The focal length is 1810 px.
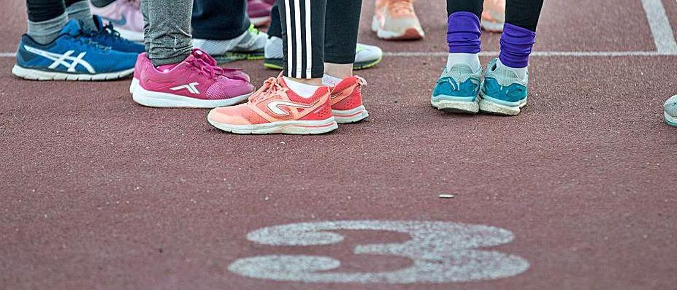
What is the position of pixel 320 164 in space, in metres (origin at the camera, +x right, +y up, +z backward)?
(-0.05, -0.06, -5.36)

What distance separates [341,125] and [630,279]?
263cm

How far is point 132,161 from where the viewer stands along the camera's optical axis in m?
5.50

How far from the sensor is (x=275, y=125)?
19.7 ft

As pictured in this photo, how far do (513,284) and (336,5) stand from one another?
2.51 m

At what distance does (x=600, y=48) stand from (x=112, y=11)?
2530mm

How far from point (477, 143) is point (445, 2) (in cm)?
514

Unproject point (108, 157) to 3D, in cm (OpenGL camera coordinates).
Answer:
(-71, -4, -559)

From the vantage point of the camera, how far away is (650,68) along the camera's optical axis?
7.82 meters

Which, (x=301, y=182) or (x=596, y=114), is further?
(x=596, y=114)

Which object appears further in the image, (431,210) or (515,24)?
(515,24)

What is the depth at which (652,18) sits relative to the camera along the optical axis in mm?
9750

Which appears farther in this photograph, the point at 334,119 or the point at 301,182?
the point at 334,119

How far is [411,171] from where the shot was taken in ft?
17.1

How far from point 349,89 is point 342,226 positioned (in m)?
1.86

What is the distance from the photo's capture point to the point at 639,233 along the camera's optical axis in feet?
13.9

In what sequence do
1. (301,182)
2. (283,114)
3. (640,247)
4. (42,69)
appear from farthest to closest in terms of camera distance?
(42,69) → (283,114) → (301,182) → (640,247)

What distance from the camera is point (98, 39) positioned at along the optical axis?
794 centimetres

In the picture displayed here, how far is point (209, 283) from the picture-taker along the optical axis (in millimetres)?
3758

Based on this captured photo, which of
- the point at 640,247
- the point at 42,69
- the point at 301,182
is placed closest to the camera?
the point at 640,247

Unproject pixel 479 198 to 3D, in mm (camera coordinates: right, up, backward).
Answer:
(372, -140, -4754)

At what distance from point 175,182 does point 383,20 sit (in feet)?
14.3

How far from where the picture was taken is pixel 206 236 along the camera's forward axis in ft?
14.0
